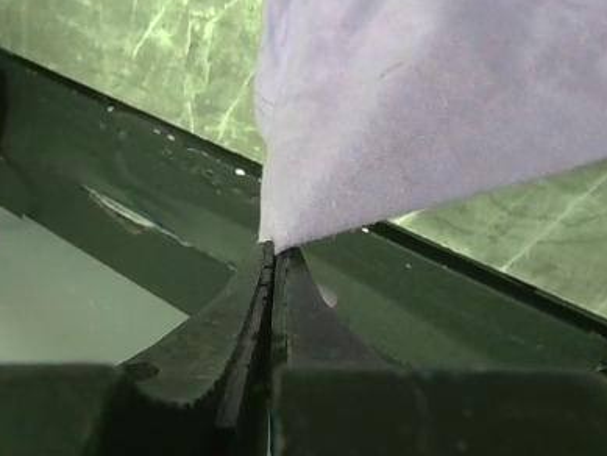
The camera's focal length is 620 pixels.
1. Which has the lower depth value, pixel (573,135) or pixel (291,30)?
Pixel (573,135).
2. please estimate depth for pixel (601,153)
0.218 meters.
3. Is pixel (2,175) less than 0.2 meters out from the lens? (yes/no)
No.
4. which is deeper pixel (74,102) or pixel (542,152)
Pixel (74,102).
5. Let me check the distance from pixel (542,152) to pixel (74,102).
0.299 meters.
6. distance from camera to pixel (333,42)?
0.248 meters.
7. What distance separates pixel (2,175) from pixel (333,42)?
0.332 meters.
